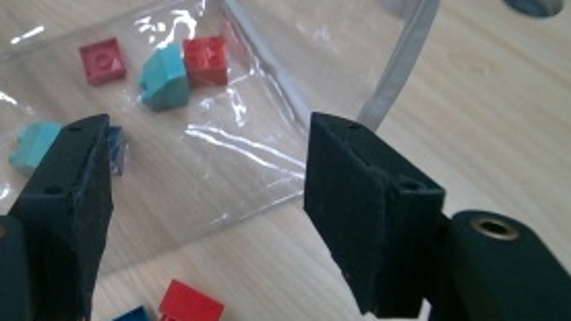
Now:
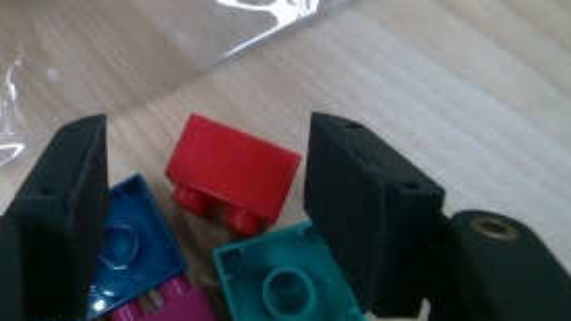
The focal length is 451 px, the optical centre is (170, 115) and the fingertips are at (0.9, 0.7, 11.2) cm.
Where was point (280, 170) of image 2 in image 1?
[214, 311]
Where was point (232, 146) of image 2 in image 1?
[192, 297]
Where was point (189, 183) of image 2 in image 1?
[169, 314]
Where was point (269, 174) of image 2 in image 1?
[209, 313]
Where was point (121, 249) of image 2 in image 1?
out of view
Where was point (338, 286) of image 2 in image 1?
out of view
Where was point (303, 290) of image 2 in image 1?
out of view
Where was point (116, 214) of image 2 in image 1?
out of view
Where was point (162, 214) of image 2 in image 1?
out of view
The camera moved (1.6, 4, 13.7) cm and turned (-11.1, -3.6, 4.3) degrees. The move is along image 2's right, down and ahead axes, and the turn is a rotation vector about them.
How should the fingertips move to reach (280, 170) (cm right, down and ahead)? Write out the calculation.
Match in image 1: (214, 311)
Lens distortion: small
Corrected for the turn = (214, 311) rotated by (11.1, 3.6, -4.3) degrees = (250, 211)
Parallax in y = 211 − 170 = 41 px
Pixels from centre = 211 − 115 = 96 px
Depth = (focal length × move down − pixels from centre × move ahead) / parallax = (451 × 4 − 96 × 13.7) / 41 = (1804 − 1315.2) / 41 = 488.8 / 41 = 11.9 cm
Right of the camera = (x − centre x) × depth / focal length = (280 − 170) × 11.9 / 451 = 2.9 cm
Down from the camera = (y − centre y) × depth / focal length = (170 − 115) × 11.9 / 451 = 1.5 cm
Offset = (right, down, depth) − fingertips = (2.9, 1.5, 11.9) − (0.9, 0.7, 11.2) = (2.0, 0.8, 0.7) cm
Between the fingers? yes
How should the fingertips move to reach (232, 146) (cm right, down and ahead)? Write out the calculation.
Match in image 1: (192, 297)
Lens distortion: small
Corrected for the turn = (192, 297) rotated by (11.1, 3.6, -4.3) degrees = (228, 199)
Parallax in y = 199 − 146 = 53 px
Pixels from centre = 199 − 115 = 84 px
Depth = (focal length × move down − pixels from centre × move ahead) / parallax = (451 × 4 − 84 × 13.7) / 53 = (1804 − 1150.8) / 53 = 653.2 / 53 = 12.3 cm
Right of the camera = (x − centre x) × depth / focal length = (232 − 170) × 12.3 / 451 = 1.7 cm
Down from the camera = (y − centre y) × depth / focal length = (146 − 115) × 12.3 / 451 = 0.8 cm
Offset = (right, down, depth) − fingertips = (1.7, 0.8, 12.3) − (0.9, 0.7, 11.2) = (0.8, 0.1, 1.1) cm
Between the fingers? maybe
